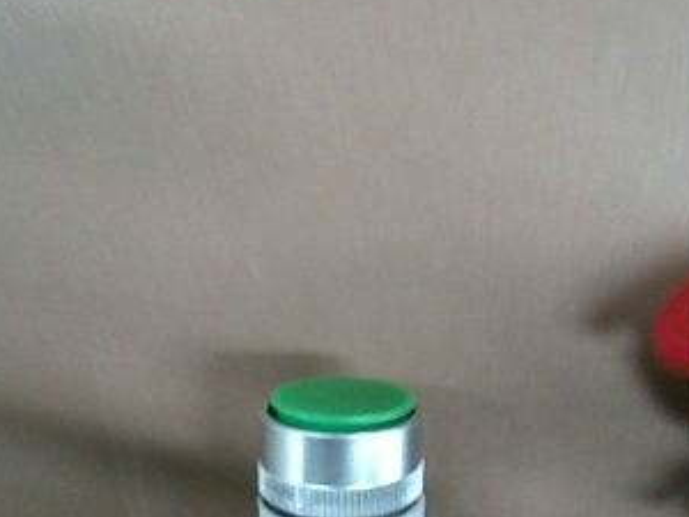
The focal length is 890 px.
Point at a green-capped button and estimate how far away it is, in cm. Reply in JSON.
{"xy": [331, 405], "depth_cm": 14.9}
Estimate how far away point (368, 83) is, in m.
0.165
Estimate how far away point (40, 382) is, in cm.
17.0
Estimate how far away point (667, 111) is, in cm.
17.1
